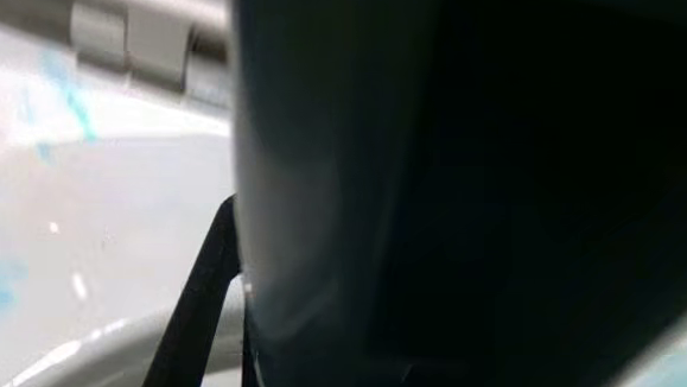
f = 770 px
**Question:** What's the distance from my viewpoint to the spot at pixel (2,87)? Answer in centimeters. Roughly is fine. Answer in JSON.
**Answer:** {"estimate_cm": 25}

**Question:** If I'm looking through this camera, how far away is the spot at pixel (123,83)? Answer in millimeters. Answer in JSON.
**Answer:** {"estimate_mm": 256}

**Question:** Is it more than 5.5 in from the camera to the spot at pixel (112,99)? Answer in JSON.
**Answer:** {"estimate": true}

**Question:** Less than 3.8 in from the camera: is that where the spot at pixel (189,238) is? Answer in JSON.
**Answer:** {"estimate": false}

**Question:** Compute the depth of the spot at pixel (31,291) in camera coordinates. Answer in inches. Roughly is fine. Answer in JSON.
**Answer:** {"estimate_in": 9}

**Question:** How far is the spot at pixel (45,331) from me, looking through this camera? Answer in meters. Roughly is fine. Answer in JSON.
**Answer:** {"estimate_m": 0.21}

